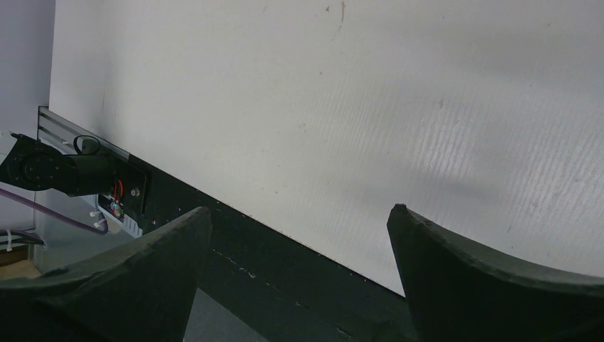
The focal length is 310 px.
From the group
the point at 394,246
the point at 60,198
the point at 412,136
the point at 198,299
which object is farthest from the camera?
the point at 60,198

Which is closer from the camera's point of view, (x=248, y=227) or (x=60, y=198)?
(x=248, y=227)

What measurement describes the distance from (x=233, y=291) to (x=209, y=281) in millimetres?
43

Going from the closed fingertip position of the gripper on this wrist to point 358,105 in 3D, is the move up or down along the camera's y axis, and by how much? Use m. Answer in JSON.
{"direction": "up", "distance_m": 0.082}

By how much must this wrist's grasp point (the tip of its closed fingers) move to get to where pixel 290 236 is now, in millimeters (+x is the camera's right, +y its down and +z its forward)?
(-11, 50, 184)

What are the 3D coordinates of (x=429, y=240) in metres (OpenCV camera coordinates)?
(0.042, 0.022, 0.102)

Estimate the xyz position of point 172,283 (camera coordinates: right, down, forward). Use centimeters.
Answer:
(-4.4, 3.7, 10.4)

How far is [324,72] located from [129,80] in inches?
13.26

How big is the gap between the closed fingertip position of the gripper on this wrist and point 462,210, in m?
0.162

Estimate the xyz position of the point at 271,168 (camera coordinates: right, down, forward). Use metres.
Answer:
(-0.034, -0.006, 0.341)

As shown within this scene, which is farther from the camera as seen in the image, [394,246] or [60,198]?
[60,198]

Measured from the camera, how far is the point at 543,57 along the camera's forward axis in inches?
8.39

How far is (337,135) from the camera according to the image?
29.8cm

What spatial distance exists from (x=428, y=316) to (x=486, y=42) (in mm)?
217

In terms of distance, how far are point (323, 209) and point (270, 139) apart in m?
0.097

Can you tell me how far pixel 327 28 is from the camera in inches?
11.65

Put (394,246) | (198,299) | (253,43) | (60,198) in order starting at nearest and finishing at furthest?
(394,246) → (253,43) → (198,299) → (60,198)

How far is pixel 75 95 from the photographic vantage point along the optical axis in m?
0.565

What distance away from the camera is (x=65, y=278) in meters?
0.065

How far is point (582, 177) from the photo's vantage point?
207mm

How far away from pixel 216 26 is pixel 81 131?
1.217 feet

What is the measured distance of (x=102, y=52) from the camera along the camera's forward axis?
50.6 centimetres

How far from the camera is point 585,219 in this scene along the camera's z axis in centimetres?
20.7

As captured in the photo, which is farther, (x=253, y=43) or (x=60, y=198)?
(x=60, y=198)

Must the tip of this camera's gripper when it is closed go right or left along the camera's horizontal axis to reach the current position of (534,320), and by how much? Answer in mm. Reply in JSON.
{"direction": "right", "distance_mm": 45}

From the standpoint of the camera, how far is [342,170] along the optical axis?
297mm

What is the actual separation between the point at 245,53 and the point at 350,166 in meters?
0.180
